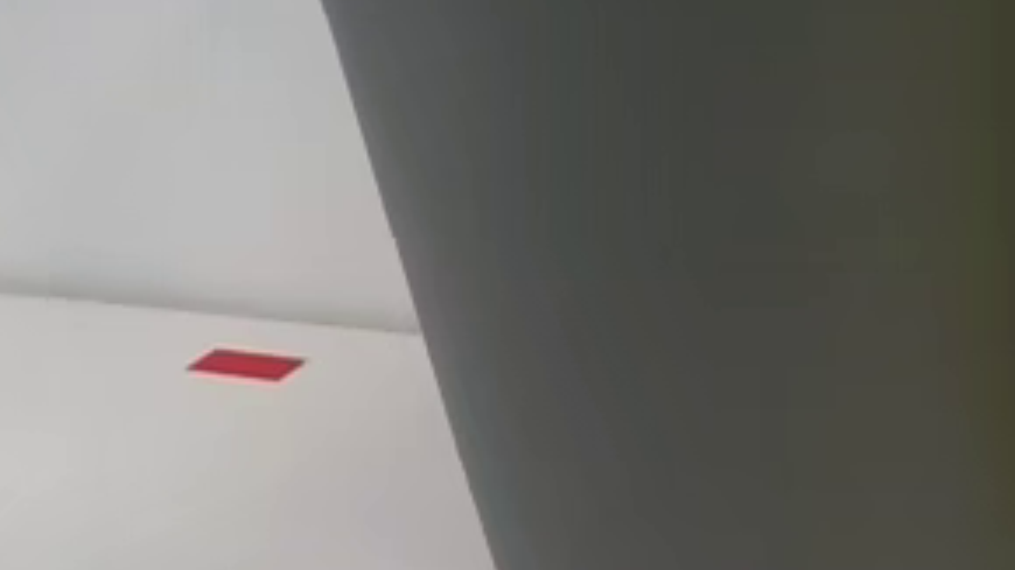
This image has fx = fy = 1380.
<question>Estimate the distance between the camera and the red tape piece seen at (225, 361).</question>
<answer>51.7 centimeters</answer>
